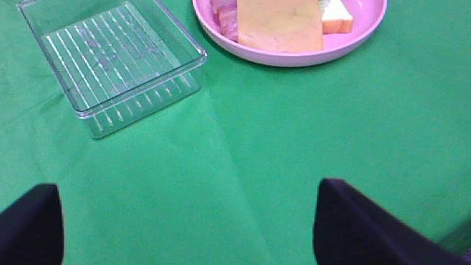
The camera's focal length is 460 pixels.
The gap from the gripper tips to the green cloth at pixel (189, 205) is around 274 mm.
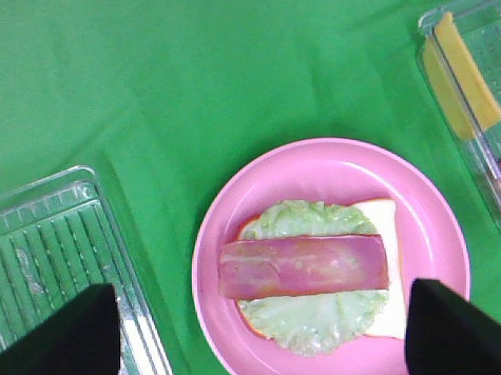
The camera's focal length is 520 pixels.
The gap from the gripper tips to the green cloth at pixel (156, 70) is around 350 mm.
